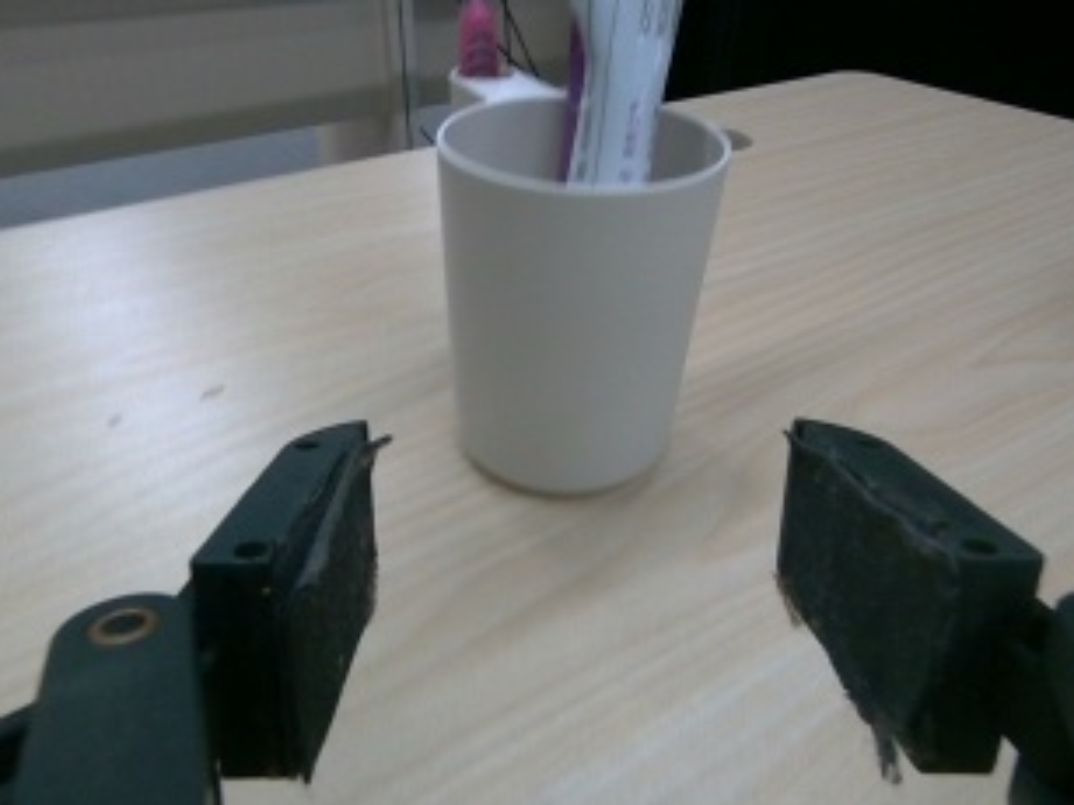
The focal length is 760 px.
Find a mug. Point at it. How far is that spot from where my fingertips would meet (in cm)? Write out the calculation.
Where the fingertips would meet: pixel (590, 464), depth: about 11.2 cm
Mug: pixel (582, 292), depth: about 18.2 cm
Forward = object depth - fingertip depth = 18.2 - 11.2 = 7.0 cm
Right of the fingertips: about 0.5 cm
Down from the fingertips: about -3.7 cm
Total distance = sqrt(forward^2 + right^2 + down^2) = sqrt(7.0^2 + 0.5^2 + (-3.7)^2) = 7.9 cm
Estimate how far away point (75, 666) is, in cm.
6.0
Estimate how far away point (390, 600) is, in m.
0.19
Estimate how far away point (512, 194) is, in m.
0.17
